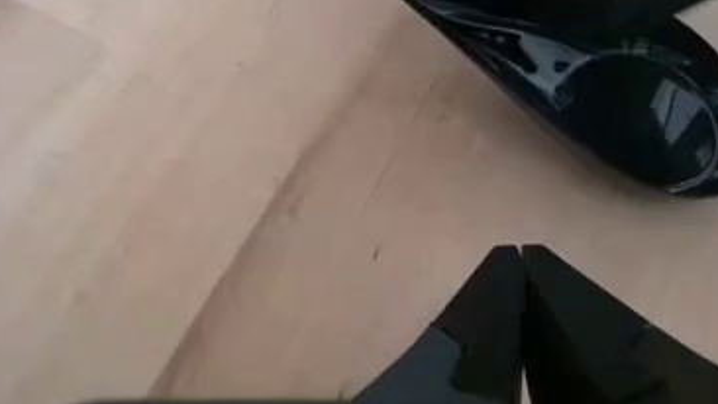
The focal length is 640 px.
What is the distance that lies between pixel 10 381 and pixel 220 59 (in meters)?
0.074

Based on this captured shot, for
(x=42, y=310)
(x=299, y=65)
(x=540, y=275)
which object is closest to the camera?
(x=540, y=275)

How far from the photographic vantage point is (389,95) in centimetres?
14.8

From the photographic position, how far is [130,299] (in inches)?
5.11

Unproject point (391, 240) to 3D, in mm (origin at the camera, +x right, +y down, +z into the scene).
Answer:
(7, 8, 137)

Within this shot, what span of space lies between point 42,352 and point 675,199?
13.6 centimetres

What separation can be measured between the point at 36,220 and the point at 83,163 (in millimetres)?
14

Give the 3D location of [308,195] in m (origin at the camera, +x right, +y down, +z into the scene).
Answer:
(-0.010, -0.002, 0.139)

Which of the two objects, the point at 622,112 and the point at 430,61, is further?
the point at 430,61

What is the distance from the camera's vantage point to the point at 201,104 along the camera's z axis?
0.474ft

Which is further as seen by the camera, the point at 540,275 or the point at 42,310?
the point at 42,310

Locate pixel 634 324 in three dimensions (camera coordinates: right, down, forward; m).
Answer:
(0.032, 0.014, 0.071)

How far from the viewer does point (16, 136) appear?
0.139m

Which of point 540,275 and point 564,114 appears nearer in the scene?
point 540,275

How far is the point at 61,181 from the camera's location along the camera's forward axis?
0.449 ft

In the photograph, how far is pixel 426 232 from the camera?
13.8 centimetres

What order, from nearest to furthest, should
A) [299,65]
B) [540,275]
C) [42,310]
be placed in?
[540,275] → [42,310] → [299,65]

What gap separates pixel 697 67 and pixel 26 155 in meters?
0.145

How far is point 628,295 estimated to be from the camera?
13.5 cm

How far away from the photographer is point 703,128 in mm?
134

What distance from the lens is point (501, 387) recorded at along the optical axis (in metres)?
0.061

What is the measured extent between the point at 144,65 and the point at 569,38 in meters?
0.093
